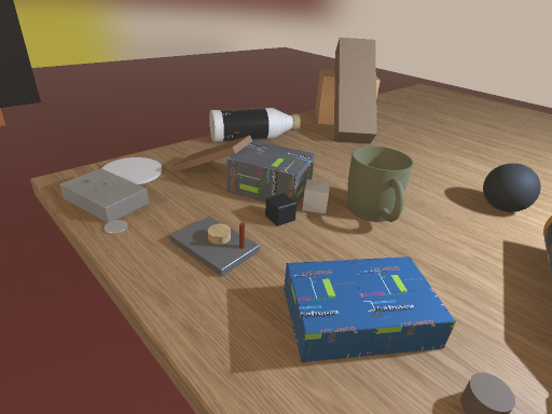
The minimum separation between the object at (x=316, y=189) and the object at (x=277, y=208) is 2.3 cm.
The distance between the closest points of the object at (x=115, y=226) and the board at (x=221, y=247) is 5.9 cm.
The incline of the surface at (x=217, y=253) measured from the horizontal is 0 deg.
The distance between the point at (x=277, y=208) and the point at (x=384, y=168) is 16.7 cm.
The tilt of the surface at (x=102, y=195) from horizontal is 0 deg.
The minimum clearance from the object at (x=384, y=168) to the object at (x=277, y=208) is 7.5 cm.
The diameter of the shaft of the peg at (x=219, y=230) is 2.5 cm.
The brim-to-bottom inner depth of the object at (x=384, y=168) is 7.2 cm.
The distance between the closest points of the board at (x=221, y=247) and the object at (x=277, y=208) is 5.0 cm.
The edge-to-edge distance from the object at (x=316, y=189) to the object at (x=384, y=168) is 2.3 cm.
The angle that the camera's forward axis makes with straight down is 58 deg.
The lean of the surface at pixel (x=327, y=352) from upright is 0 deg.
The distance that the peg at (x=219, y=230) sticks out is 1.0 cm.
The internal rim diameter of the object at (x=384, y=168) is 7.1 cm.
